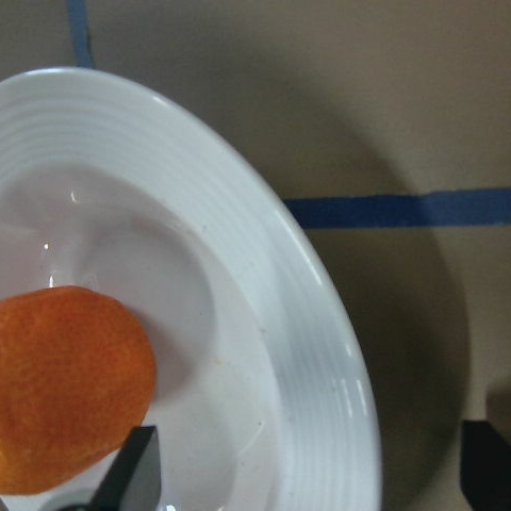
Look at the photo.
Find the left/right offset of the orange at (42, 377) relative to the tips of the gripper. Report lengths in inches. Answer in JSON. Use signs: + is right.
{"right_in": -3.4}
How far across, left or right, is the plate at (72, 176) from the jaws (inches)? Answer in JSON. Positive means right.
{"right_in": -3.3}
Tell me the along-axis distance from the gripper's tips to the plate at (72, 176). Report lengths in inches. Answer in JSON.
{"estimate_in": 1.0}
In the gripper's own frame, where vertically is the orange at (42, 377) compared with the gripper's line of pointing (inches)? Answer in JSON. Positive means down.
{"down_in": -0.8}
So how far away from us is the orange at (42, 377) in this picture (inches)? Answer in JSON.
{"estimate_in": 6.2}
